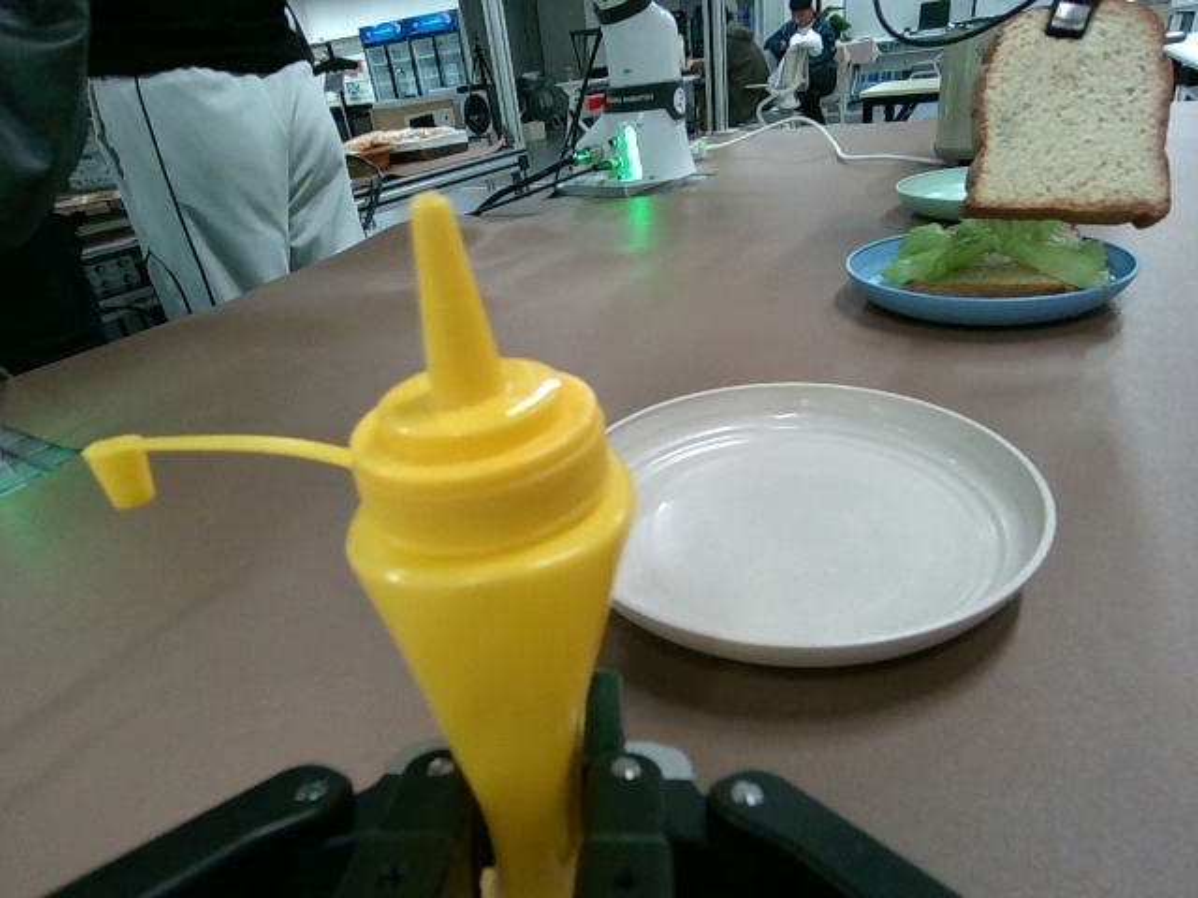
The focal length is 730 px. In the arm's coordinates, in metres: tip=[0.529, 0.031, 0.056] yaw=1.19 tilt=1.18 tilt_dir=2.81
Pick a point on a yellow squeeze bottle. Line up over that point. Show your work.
Yellow squeeze bottle: pixel (489, 532)
Where the gripper would land: (595, 875)
Error right in the image ≈ 0.007 m (as if seen from straight overhead; perspective puts the point's pixel left of the landing spot)
Error up in the image ≈ -0.038 m (as if seen from straight overhead; perspective puts the point's pixel above the landing spot)
Image right, in the arm's axes = (cos(yaw), sin(yaw)) = (cos(1.19), sin(1.19)) = (0.372, 0.928)
Image up, in the arm's axes = (-sin(yaw), cos(yaw)) = (-0.928, 0.372)
Move = error right × image right + error up × image up = 0.007 × (0.372, 0.928) + (-0.038) × (-0.928, 0.372) = (0.038, -0.008) m
Goal = tip + move = (0.529, 0.031) + (0.038, -0.008) = (0.567, 0.023) m
Distance to move = √(0.038² + (-0.008)²) = 0.039 m
Already lined up (within 0.02 m)? 0.039 ≥ 0.02, so no
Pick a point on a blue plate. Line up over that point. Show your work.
Blue plate: pixel (949, 309)
Where the gripper would land: (595, 875)
Error right in the image ≈ 0.244 m
Error up in the image ≈ 0.352 m
Image right, in the arm's axes = (cos(yaw), sin(yaw)) = (cos(1.19), sin(1.19)) = (0.372, 0.928)
Image up, in the arm's axes = (-sin(yaw), cos(yaw)) = (-0.928, 0.372)
Move = error right × image right + error up × image up = 0.244 × (0.372, 0.928) + 0.352 × (-0.928, 0.372) = (-0.236, 0.357) m
Goal = tip + move = (0.529, 0.031) + (-0.236, 0.357) = (0.293, 0.388) m
Distance to move = √((-0.236)² + 0.357²) = 0.428 m
Already lined up (within 0.02 m)? 0.428 ≥ 0.02, so no
